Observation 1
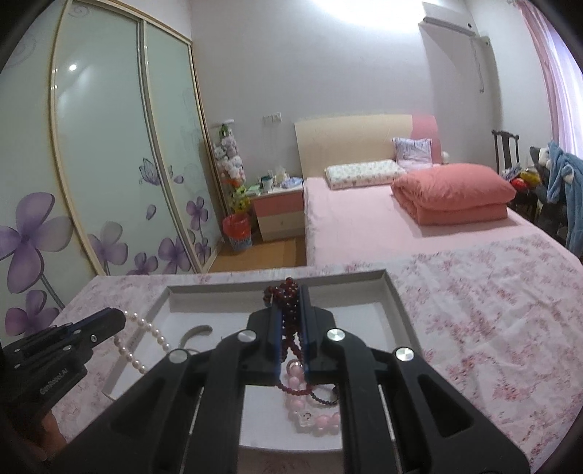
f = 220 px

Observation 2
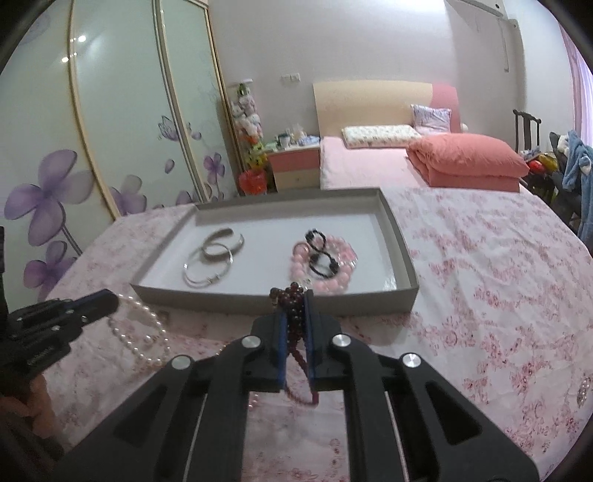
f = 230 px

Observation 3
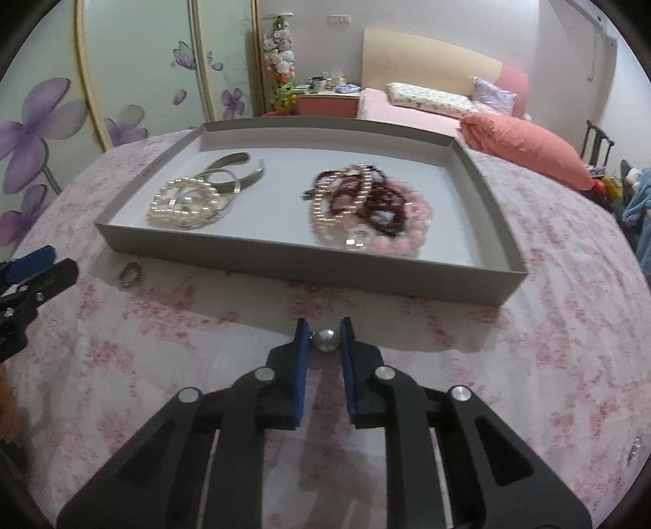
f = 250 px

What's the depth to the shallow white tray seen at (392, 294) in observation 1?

Roughly 24.4 cm.

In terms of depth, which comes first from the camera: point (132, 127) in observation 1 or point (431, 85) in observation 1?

Point (132, 127) in observation 1.

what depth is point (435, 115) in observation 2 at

Roughly 159.2 cm.

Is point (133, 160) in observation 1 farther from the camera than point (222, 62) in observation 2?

No.

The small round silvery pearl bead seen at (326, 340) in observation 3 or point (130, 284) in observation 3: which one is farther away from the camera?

Point (130, 284) in observation 3.

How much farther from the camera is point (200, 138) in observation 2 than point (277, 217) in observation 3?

139.6 cm.

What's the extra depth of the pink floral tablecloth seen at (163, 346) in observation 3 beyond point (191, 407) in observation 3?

Roughly 6.3 cm.

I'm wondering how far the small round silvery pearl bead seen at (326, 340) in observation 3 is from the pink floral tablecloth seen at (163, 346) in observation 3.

Roughly 9.8 cm.

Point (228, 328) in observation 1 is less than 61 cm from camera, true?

Yes.

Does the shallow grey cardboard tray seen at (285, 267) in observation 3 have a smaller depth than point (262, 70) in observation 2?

Yes.

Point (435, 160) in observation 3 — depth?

Roughly 25.1 cm.

